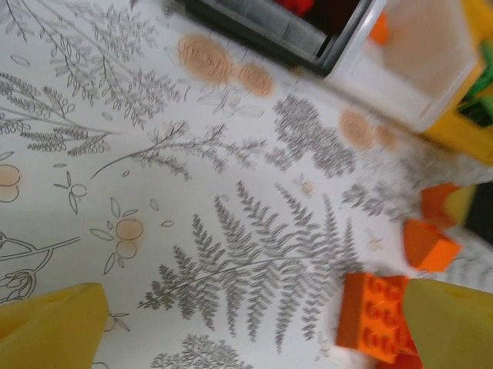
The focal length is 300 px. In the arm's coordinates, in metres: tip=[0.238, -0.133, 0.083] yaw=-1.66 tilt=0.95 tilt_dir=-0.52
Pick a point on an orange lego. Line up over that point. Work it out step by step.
Orange lego: pixel (372, 301)
Spot straight below the gripper: (182, 299)
Gap right in the image: about 0.120 m
Gap up in the image: about -0.001 m
Image right, in the arm's axes = (cos(yaw), sin(yaw)) = (cos(-1.66), sin(-1.66)) = (-0.089, -0.996)
Image up, in the arm's axes = (-sin(yaw), cos(yaw)) = (0.996, -0.089)
Move = gap right * image right + gap up * image up = 0.120 * (-0.089, -0.996) + (-0.001) * (0.996, -0.089) = (-0.012, -0.119) m
New position = tip + move = (0.238, -0.133) + (-0.012, -0.119) = (0.226, -0.252) m
Distance to move = sqrt((-0.012)^2 + (-0.119)^2) = 0.120 m
Lined up before the move (within 0.02 m)? 0.120 >= 0.02, so no
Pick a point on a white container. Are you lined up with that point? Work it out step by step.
White container: pixel (403, 84)
Spot straight below the gripper: (182, 299)
Gap right in the image: about 0.164 m
Gap up in the image: about 0.169 m
Image right, in the arm's axes = (cos(yaw), sin(yaw)) = (cos(-1.66), sin(-1.66)) = (-0.089, -0.996)
Image up, in the arm's axes = (-sin(yaw), cos(yaw)) = (0.996, -0.089)
Move = gap right * image right + gap up * image up = 0.164 * (-0.089, -0.996) + 0.169 * (0.996, -0.089) = (0.154, -0.178) m
New position = tip + move = (0.238, -0.133) + (0.154, -0.178) = (0.392, -0.311) m
Distance to move = sqrt(0.154^2 + (-0.178)^2) = 0.235 m
Lined up (within 0.02 m)? 0.235 >= 0.02, so no
